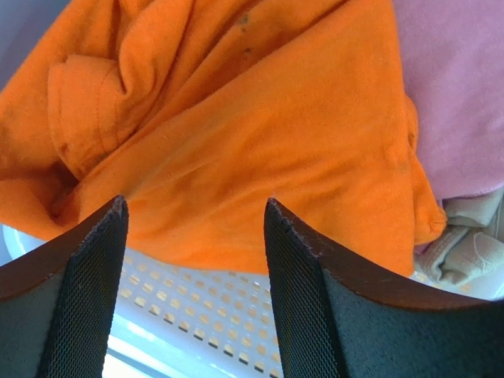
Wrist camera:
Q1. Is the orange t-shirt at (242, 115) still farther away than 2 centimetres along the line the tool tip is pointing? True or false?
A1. true

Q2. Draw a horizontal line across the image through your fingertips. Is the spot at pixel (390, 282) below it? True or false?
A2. True.

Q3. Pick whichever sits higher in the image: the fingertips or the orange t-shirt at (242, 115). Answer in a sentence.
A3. The orange t-shirt at (242, 115) is higher in the image.

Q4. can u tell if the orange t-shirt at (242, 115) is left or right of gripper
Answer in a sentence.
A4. The orange t-shirt at (242, 115) is positioned to the gripper's right.

